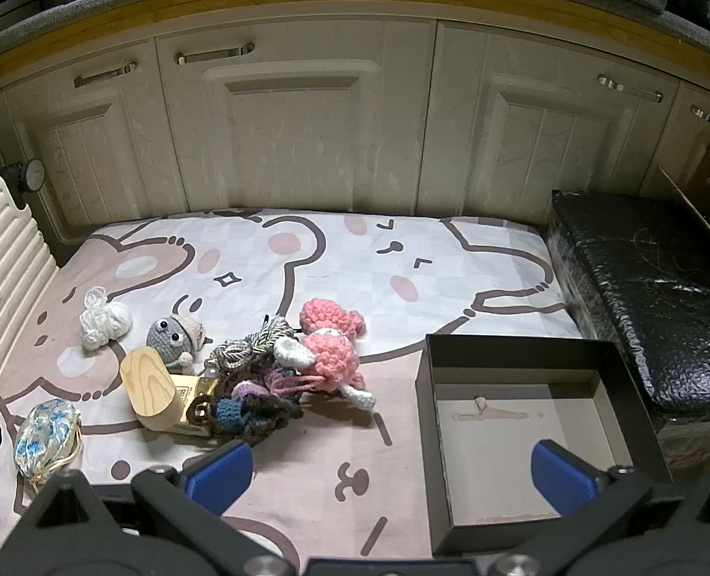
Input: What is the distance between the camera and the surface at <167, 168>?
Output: 22.9 in
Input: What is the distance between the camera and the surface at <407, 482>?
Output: 12.9 in
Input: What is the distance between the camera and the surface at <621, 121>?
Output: 19.0 in
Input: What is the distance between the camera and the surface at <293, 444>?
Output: 14.0 in
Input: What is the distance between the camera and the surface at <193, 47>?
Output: 17.9 in
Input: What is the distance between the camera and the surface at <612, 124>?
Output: 19.2 in
